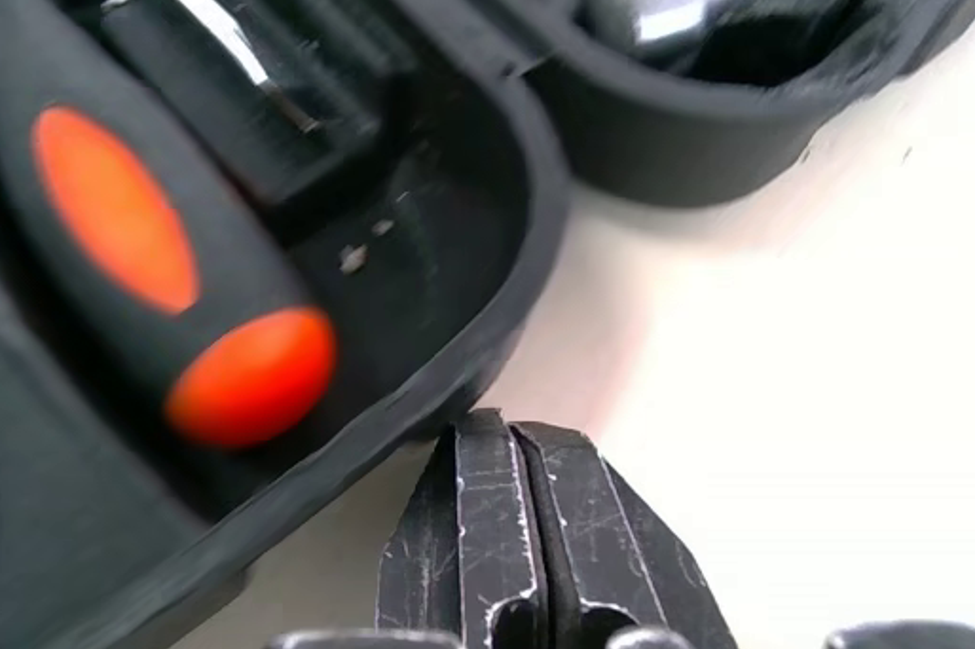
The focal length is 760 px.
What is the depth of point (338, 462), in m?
0.07
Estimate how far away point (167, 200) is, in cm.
9.6
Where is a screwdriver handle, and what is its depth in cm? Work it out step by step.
Position in the image: (169, 272)
Opposite edges: (31, 236), (180, 127)
Apparent size = √((180 - 31)² + (236 - 127)²) = 185 px
Actual size ≈ 2.4 cm
Distance = focal length · actual size / apparent size = 760 · 2.4 / 185 = 9.9 cm
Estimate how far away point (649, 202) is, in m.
0.12
